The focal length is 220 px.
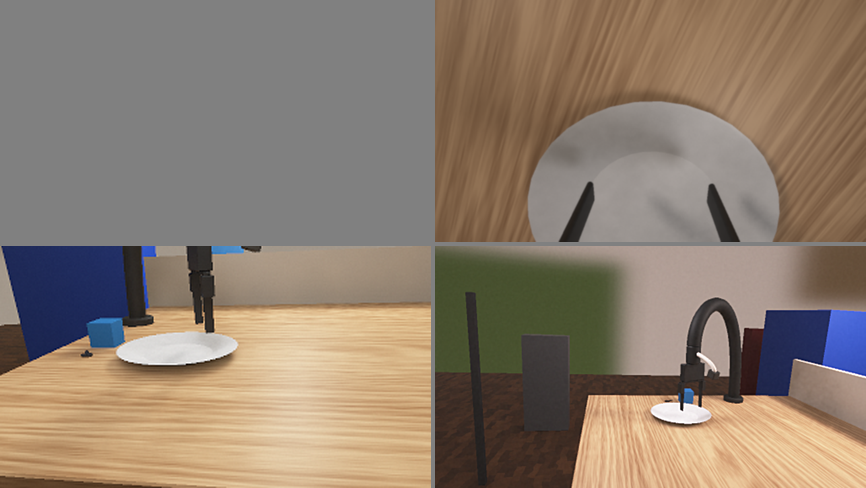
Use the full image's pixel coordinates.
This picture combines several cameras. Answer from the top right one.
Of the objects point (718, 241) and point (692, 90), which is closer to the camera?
point (692, 90)

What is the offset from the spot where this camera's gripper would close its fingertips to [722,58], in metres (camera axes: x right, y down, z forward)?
(0.058, -0.101, 0.018)

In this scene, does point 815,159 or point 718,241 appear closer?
point 815,159

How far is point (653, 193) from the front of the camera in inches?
8.08

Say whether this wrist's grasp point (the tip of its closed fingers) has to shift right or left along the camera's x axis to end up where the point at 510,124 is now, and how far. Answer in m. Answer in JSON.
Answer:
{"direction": "left", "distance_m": 0.126}

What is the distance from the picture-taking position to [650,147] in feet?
0.62

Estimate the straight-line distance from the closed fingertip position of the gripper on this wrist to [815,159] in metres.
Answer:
0.16

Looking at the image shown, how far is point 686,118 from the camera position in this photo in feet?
0.56

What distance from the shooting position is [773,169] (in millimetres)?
200

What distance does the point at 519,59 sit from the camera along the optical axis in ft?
0.58

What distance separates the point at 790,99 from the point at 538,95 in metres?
0.21

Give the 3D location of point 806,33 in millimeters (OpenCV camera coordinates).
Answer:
(120, -68, 166)

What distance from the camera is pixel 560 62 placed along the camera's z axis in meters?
0.18

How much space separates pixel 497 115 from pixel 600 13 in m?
0.13

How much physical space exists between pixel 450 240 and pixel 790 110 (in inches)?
14.34

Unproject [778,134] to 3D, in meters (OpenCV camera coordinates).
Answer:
(0.112, 0.012, 0.190)

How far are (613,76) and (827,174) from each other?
8.41 inches

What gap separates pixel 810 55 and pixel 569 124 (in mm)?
208

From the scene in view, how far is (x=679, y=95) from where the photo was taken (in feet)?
0.60

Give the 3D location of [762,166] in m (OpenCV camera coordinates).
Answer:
(0.093, 0.038, 0.180)

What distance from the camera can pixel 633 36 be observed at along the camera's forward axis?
0.557 feet

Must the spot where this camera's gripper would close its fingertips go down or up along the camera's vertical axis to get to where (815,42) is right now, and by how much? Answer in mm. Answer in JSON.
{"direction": "up", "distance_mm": 113}

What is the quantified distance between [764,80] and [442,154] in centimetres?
29.7

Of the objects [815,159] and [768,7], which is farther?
[815,159]

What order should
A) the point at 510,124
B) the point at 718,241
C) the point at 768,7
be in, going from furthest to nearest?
the point at 718,241 → the point at 510,124 → the point at 768,7

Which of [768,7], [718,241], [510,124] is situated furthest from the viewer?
[718,241]

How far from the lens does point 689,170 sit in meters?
0.20
